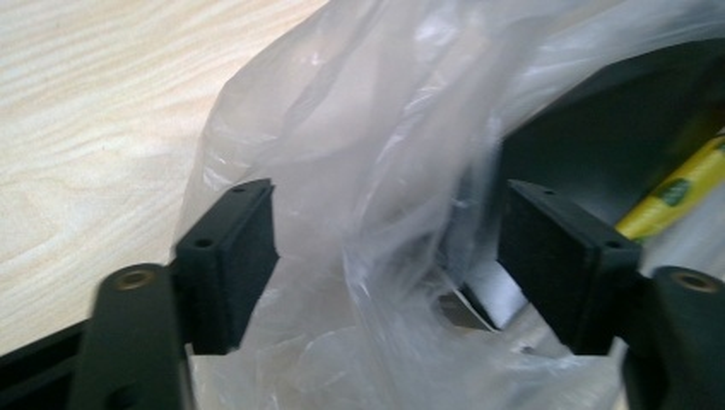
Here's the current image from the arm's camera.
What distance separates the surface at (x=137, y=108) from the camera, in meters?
The surface at (x=137, y=108) sits about 0.165m away.
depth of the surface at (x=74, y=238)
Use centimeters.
14.8cm from the camera.
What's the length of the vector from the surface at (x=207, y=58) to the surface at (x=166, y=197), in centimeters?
They're about 7.0cm apart.
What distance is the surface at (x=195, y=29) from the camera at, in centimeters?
18.0cm or so.
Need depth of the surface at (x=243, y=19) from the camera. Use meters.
0.185m from the camera.
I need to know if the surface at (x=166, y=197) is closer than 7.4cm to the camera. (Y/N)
N.
